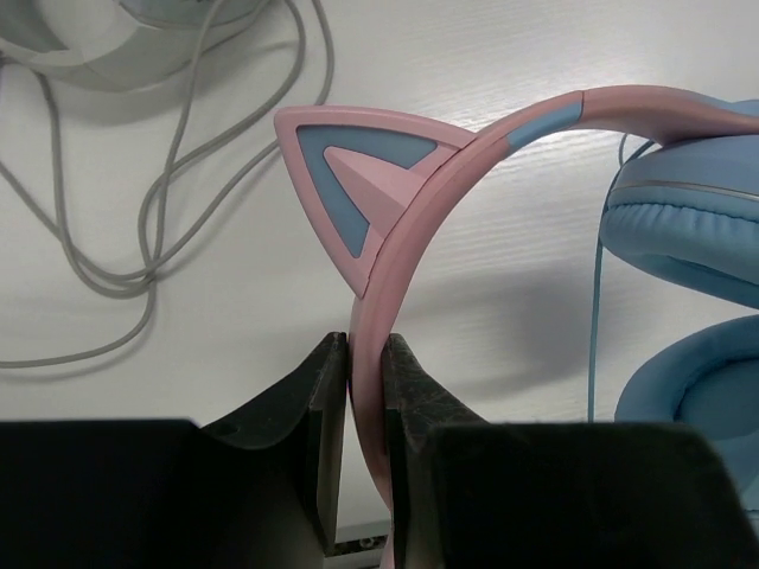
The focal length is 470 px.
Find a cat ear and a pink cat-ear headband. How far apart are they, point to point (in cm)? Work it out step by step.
Cat ear: at (359, 162), depth: about 11.9 cm
Pink cat-ear headband: at (381, 177), depth: about 11.9 cm
Offset in the image plane: about 0.6 cm
Depth offset = 11.9 - 11.9 = 0.0 cm
Distance = sqrt(offset in the image plane^2 + depth offset^2) = sqrt(0.6^2 + 0.0^2) = 0.6 cm
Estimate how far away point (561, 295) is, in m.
0.276
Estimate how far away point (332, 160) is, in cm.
11.8
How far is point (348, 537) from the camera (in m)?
0.284
